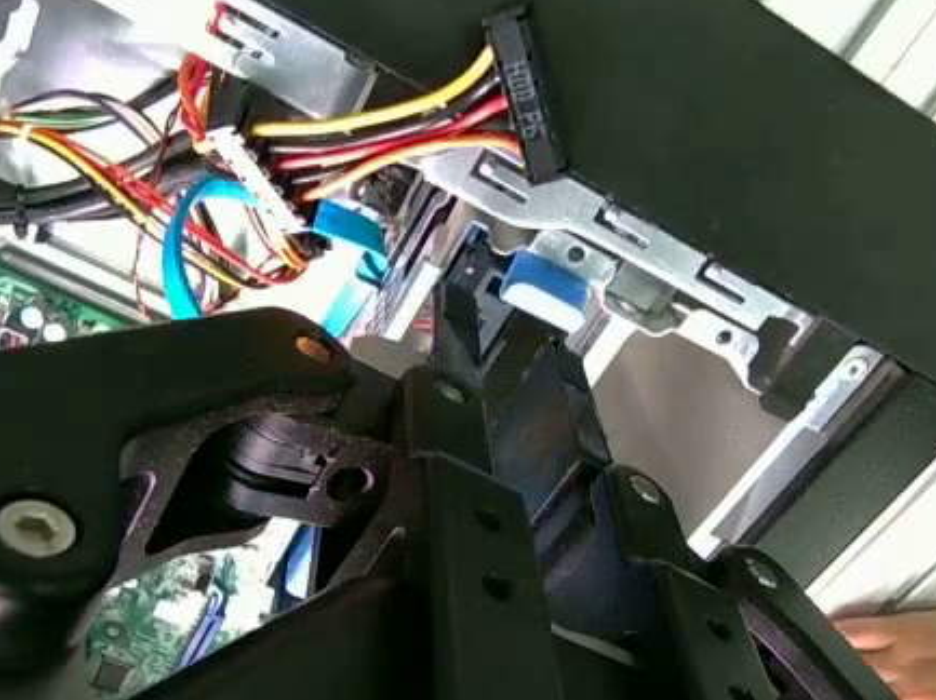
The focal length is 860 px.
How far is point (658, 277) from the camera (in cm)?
16.9
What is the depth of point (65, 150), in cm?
23.9
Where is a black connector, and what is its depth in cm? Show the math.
Pixel: (522, 68)
Edge pixels: (505, 12), (551, 178)
Apparent size = √((551 - 505)² + (178 - 12)²) = 172 px
True size ≈ 2.3 cm
Depth = focal length · true size / apparent size = 860 · 2.3 / 172 = 11.5 cm
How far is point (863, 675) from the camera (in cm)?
10.8
